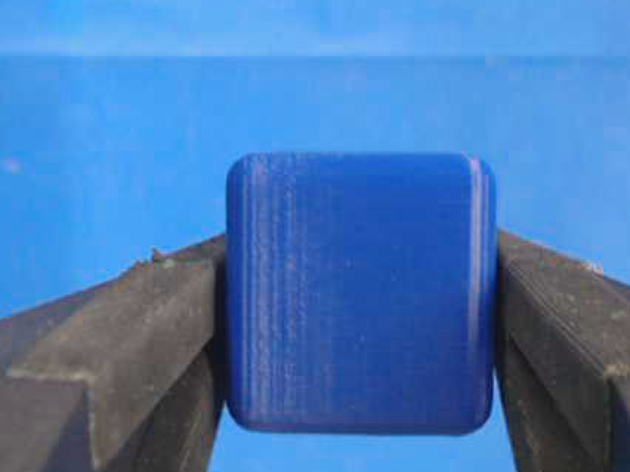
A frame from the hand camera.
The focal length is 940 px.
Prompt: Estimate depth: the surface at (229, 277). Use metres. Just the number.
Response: 0.133

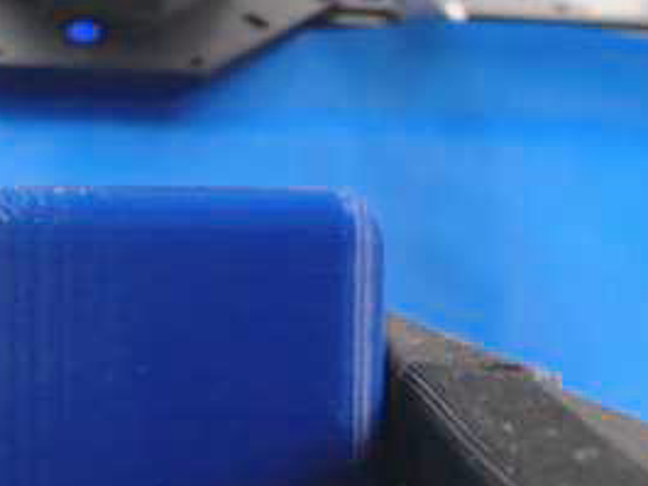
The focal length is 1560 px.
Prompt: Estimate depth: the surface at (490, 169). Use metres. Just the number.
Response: 0.627

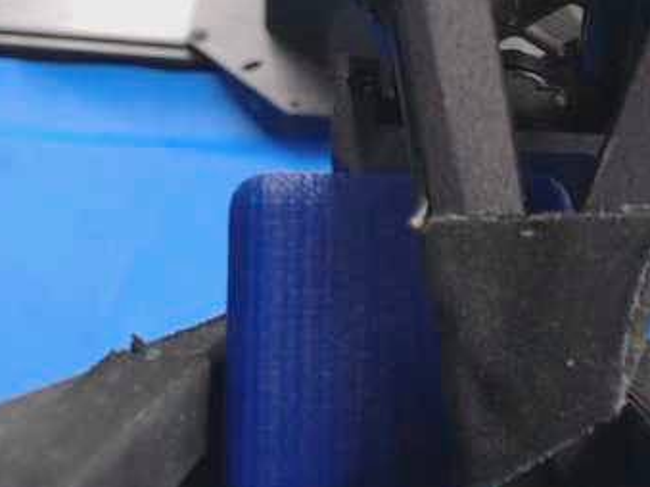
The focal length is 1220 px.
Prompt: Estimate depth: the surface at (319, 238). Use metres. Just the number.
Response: 0.146

